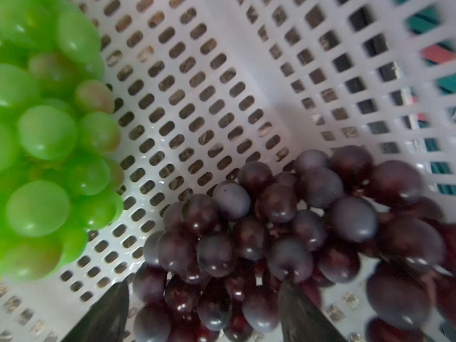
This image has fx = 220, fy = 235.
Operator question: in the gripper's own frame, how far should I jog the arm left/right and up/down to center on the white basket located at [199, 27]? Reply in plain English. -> The in-plane displacement from the gripper axis to the white basket located at [199, 27] amounts to 0.3 cm to the left and 9.9 cm up.
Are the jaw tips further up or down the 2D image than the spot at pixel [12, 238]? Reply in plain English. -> The jaw tips are further down in the 2D image.
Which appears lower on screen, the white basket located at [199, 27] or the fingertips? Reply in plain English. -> In the picture, the fingertips appear lower than the white basket located at [199, 27].
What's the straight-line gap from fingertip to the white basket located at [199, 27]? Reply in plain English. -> The gap between the jaw tips and the white basket is about 13.3 cm.
